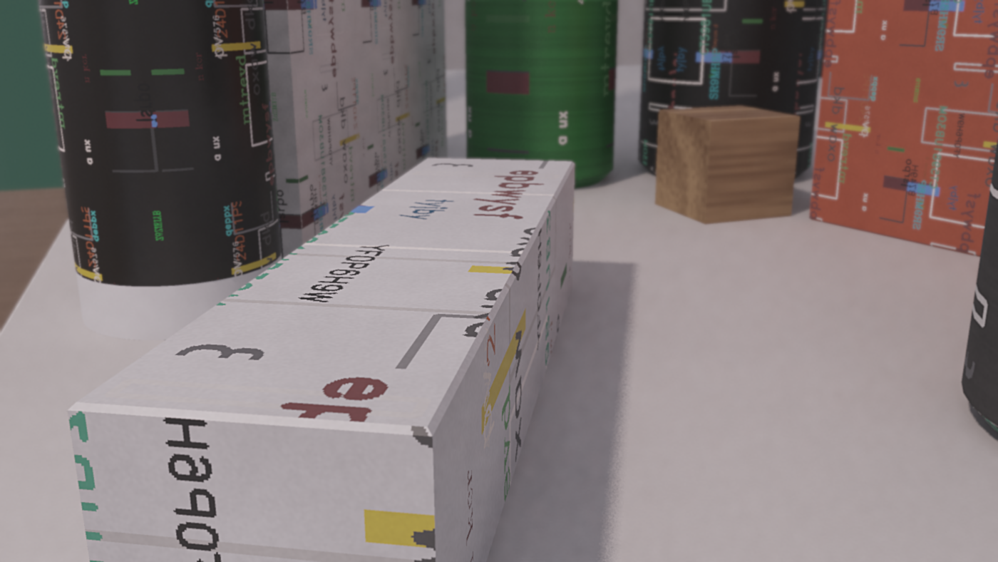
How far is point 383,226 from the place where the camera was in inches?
8.11

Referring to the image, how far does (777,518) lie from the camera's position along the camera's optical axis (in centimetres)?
16.6

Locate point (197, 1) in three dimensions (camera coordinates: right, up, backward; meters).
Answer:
(-0.075, 0.069, -0.235)

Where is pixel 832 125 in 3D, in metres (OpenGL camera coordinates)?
(0.131, 0.061, -0.370)

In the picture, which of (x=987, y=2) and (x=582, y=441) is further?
(x=987, y=2)

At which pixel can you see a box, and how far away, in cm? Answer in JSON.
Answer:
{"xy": [345, 386], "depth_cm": 12.2}

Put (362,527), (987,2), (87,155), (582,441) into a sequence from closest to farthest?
(362,527) < (582,441) < (87,155) < (987,2)

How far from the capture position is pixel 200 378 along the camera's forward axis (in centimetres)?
12.4

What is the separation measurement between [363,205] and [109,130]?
0.228 ft

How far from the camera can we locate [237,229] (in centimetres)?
25.6

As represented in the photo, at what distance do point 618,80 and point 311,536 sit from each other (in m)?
0.94

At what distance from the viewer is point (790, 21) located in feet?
1.41

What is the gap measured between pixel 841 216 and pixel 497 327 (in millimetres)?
261

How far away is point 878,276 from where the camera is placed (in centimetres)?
30.9

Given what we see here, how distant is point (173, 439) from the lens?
0.12 metres

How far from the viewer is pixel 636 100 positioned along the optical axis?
828 millimetres

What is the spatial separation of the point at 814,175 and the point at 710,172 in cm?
4.4

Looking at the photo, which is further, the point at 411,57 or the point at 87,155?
the point at 411,57
